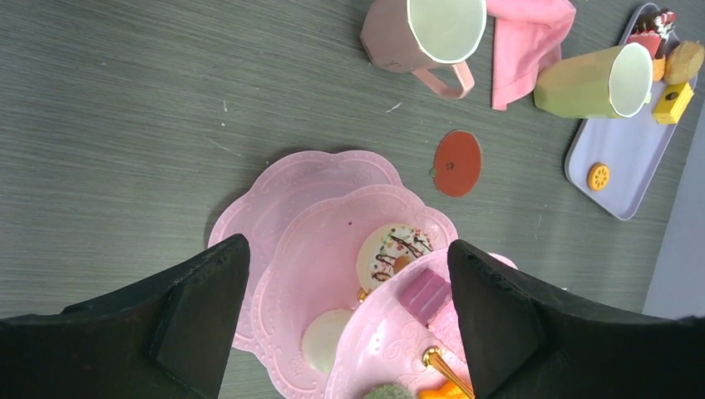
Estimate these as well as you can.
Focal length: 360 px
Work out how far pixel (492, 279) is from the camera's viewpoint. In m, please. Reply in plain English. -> The distance between the lens and pixel (492, 279) is 0.102 metres.
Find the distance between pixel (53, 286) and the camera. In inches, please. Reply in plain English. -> Along the camera's viewing axis, pixel (53, 286) is 12.4 inches out.
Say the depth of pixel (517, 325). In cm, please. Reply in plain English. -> Along the camera's viewing axis, pixel (517, 325) is 8.6 centimetres out.
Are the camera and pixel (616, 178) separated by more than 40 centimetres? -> Yes.
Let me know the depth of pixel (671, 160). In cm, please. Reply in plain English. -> In this image, the depth of pixel (671, 160) is roughly 67.7 centimetres.
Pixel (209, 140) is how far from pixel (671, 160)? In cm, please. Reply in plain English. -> Measured in 3D, the distance from pixel (671, 160) to pixel (209, 140) is 81.6 centimetres.
